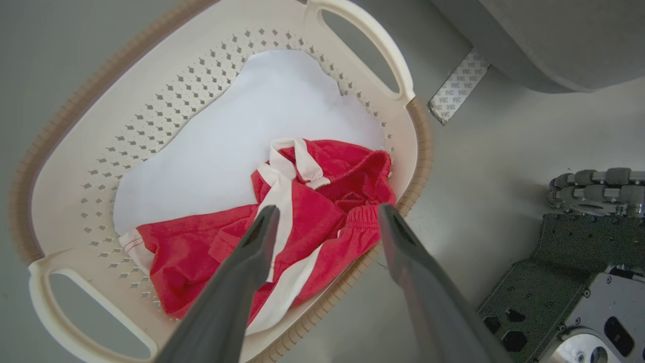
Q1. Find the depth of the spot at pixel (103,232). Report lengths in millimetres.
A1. ~216 millimetres

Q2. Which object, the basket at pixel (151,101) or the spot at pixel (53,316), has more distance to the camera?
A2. the basket at pixel (151,101)

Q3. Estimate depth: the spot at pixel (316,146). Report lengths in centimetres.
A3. ~27.9 centimetres

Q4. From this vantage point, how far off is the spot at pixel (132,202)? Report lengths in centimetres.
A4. ~25.0 centimetres

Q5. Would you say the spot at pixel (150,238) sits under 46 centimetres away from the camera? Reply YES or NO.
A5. YES

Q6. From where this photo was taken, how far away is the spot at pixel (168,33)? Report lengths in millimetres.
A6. ~184 millimetres

